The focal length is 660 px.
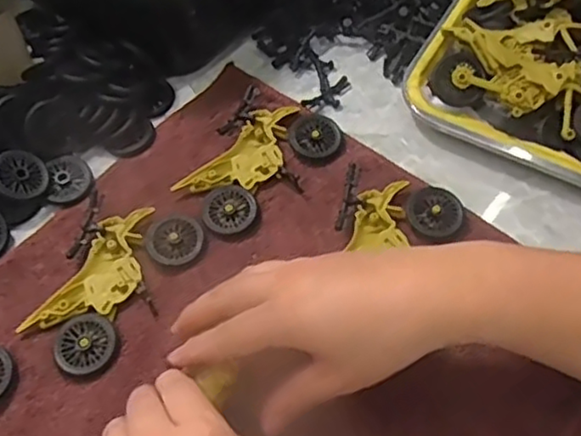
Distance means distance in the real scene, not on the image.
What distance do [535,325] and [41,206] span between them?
1.084 ft

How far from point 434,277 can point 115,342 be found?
0.198m

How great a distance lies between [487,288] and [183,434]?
0.497ft

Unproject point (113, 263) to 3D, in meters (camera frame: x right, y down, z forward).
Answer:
(-0.113, 0.029, 0.421)

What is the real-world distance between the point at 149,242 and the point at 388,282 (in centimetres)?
18.0

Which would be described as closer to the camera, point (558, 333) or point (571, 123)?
point (558, 333)

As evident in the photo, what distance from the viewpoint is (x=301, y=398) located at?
1.096 feet

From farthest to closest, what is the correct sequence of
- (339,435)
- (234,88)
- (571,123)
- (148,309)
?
(234,88)
(571,123)
(148,309)
(339,435)

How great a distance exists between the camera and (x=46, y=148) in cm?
46.7

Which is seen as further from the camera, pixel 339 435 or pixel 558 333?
pixel 339 435

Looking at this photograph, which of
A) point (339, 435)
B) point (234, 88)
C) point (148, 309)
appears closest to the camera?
point (339, 435)

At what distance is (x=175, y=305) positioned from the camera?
0.412 metres

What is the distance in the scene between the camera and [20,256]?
43.5 centimetres

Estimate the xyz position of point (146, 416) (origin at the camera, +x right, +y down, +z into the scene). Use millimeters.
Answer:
(-70, 96, 320)

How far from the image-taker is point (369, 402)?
1.207 ft

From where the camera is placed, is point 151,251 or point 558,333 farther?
point 151,251

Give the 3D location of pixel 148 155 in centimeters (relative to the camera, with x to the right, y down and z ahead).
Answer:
(-10.2, -4.5, 47.5)

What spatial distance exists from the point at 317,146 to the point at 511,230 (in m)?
0.145

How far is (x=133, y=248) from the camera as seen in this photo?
1.400 ft

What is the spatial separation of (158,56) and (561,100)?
1.002ft

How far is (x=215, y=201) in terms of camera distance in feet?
1.452

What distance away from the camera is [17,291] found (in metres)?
0.421

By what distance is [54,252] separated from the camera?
0.435m
